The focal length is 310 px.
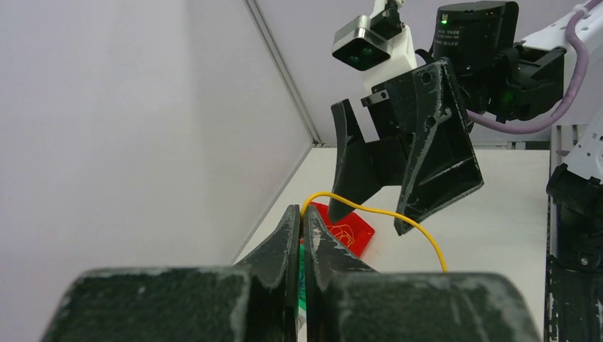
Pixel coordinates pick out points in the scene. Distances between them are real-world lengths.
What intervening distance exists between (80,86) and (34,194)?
21.5 cm

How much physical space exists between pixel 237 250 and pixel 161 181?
1.042 ft

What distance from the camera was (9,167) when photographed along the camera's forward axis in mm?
514

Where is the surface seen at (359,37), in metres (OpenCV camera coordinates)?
(0.044, -0.113, 0.256)

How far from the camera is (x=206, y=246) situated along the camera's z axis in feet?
2.720

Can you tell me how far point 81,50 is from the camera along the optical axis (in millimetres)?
588

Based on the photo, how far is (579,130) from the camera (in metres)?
0.731

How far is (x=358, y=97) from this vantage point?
986 mm

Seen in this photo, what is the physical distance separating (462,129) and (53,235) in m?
0.692

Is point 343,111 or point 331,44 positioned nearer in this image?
point 343,111

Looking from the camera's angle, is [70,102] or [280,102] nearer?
[70,102]

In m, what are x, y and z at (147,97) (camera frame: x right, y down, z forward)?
(-0.361, -0.170, 0.692)

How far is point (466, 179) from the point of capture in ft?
0.780

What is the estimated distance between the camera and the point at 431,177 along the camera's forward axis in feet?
0.751

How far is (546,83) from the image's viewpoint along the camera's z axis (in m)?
0.300

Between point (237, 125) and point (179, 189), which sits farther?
point (237, 125)

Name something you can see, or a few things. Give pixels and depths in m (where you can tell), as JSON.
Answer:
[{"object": "yellow cable", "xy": [398, 216]}, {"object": "red tray", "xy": [350, 229], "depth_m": 0.748}]

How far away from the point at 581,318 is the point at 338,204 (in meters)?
0.490
